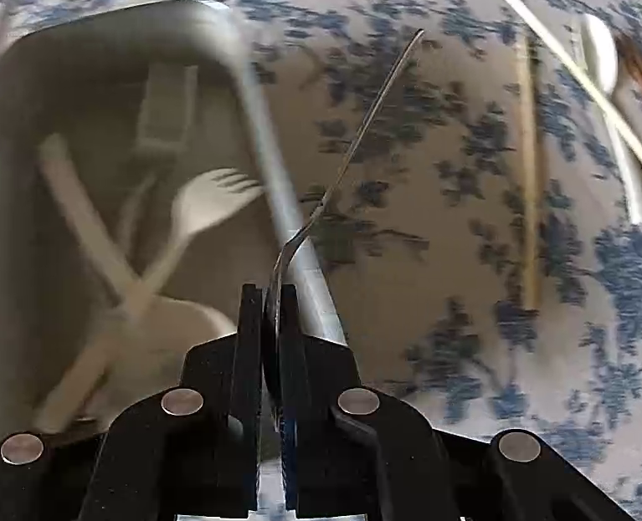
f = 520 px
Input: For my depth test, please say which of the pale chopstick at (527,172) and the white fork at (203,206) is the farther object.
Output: The pale chopstick is further away.
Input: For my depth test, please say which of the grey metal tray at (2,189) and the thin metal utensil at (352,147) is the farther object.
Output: The thin metal utensil is further away.
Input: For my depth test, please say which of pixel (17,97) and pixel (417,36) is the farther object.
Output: Pixel (417,36) is further away.
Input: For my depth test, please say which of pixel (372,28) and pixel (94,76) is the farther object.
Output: Pixel (372,28) is further away.
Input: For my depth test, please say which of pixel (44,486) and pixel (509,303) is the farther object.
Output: Pixel (509,303) is further away.
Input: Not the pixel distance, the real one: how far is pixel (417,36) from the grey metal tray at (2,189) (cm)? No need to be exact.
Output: Looks like 25 cm.
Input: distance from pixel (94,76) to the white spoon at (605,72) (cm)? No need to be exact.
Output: 33 cm
